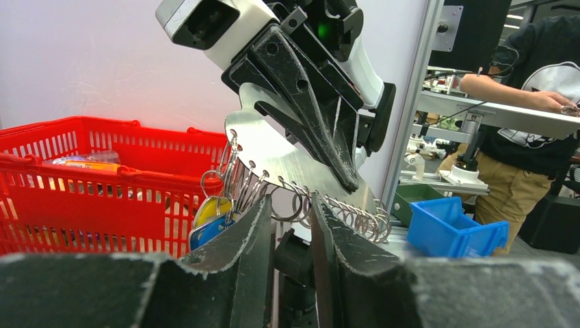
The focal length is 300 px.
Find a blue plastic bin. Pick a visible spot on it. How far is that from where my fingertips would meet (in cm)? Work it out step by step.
Where the fingertips would meet: pixel (291, 201), depth ≈ 14.9 cm
Blue plastic bin: pixel (448, 236), depth ≈ 70.8 cm
Ahead = object depth - fingertip depth = 70.8 - 14.9 = 55.9 cm
Right of the fingertips ≈ 37.2 cm
Down from the fingertips ≈ 15.4 cm
Straight-line distance = √(ahead² + right² + down²) = √(55.9² + 37.2² + 15.4²) = 68.9 cm
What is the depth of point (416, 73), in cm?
72.1
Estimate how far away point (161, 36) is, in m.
0.68
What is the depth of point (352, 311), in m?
0.06
